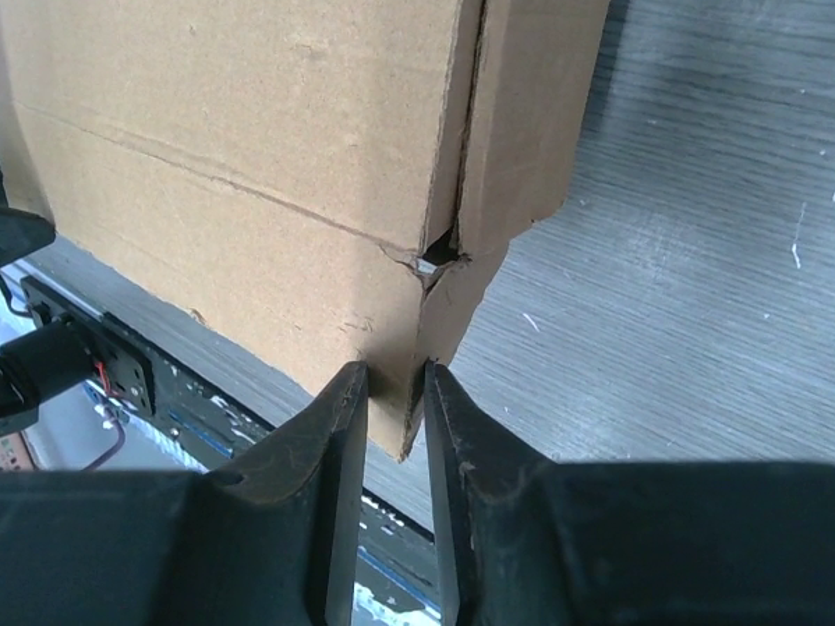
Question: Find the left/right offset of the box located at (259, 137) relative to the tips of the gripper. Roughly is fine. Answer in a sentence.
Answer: That's 3 cm to the left.

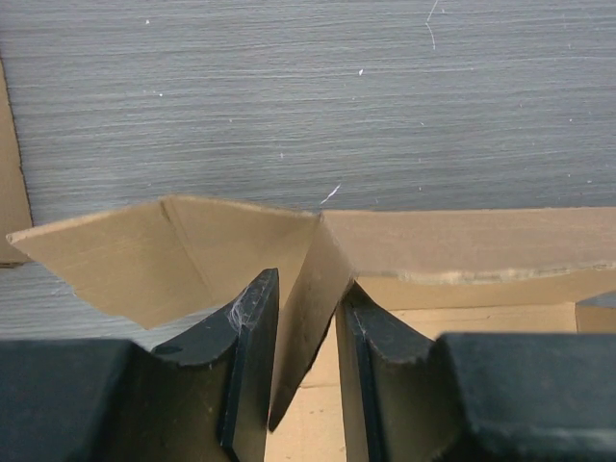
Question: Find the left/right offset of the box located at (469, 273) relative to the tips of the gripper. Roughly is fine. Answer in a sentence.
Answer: That's 5 cm to the right.

